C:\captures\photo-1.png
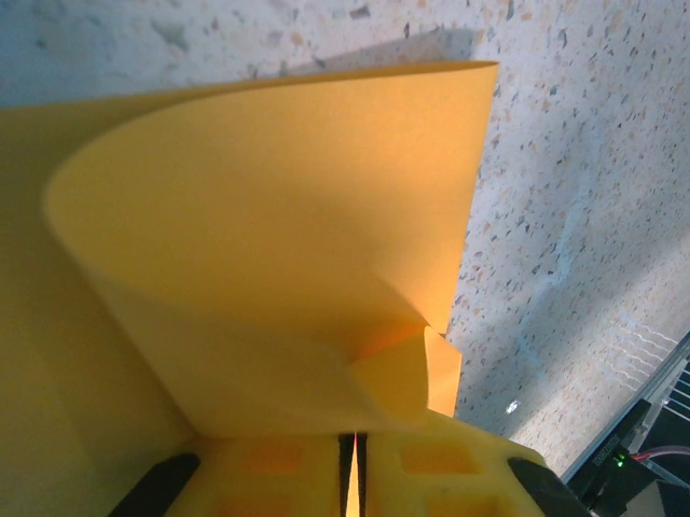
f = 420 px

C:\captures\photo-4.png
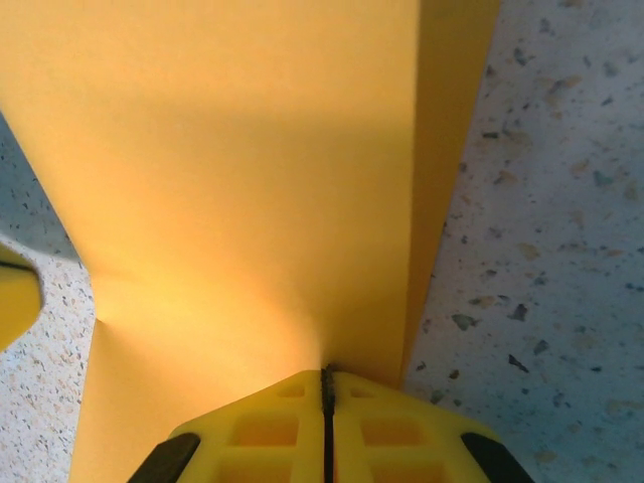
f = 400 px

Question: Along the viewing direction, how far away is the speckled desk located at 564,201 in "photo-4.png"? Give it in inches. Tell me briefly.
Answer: 2.5 inches or so.

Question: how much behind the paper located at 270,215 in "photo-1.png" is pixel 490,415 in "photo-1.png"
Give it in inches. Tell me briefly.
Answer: Around 3.9 inches, I think.

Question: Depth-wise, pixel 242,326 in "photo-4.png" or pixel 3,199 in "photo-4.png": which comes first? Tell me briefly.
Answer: pixel 242,326 in "photo-4.png"

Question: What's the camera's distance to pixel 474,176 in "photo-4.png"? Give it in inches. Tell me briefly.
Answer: Approximately 2.7 inches.

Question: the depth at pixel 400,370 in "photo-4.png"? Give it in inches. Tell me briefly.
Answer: The depth is 3.3 inches.

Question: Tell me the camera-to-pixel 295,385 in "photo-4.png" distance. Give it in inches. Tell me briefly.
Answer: Looks like 3.2 inches.

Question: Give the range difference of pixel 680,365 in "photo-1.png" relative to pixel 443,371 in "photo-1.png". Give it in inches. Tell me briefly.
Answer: Roughly 17.4 inches farther from the camera.

